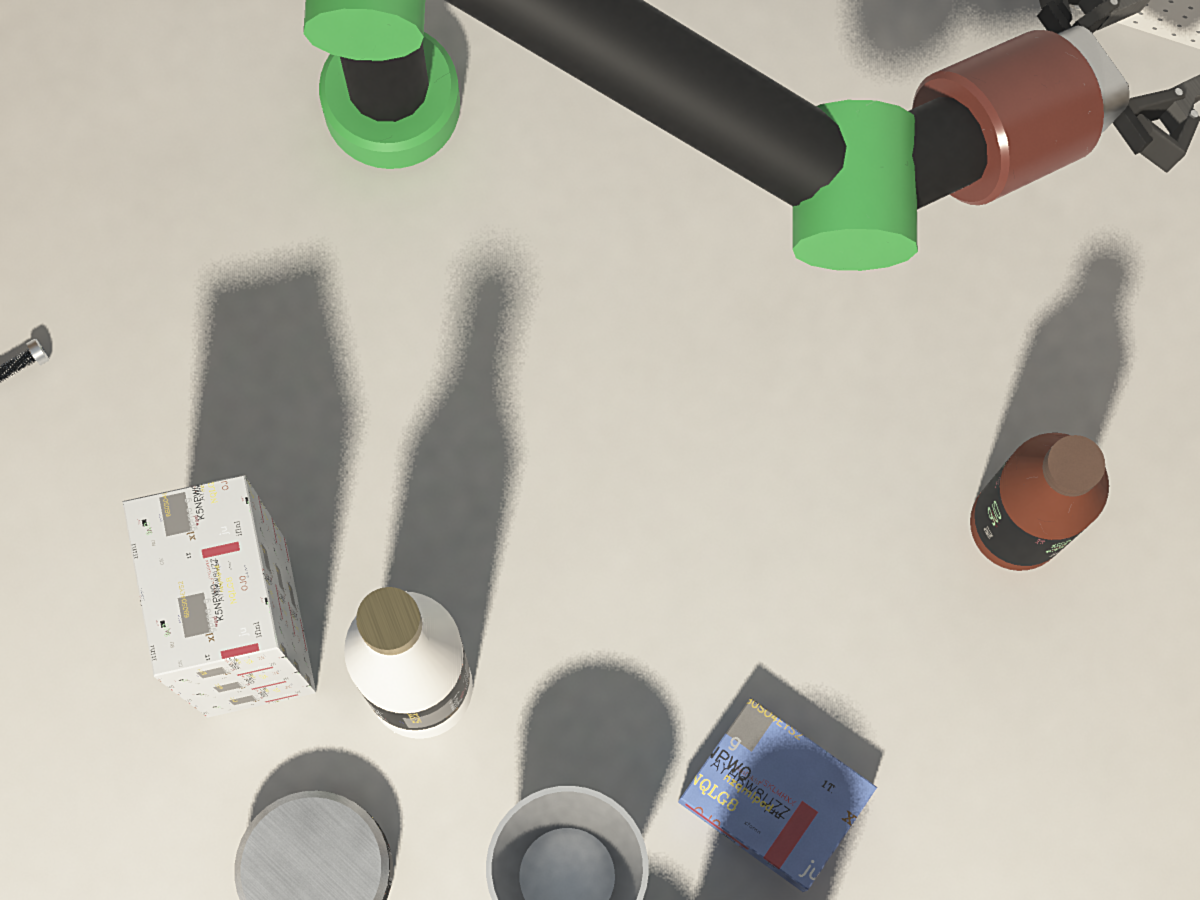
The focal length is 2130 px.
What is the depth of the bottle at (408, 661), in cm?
106.5
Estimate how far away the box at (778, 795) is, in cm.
117.4
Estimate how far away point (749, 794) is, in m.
1.19
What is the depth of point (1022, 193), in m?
1.30
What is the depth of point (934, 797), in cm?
121.4
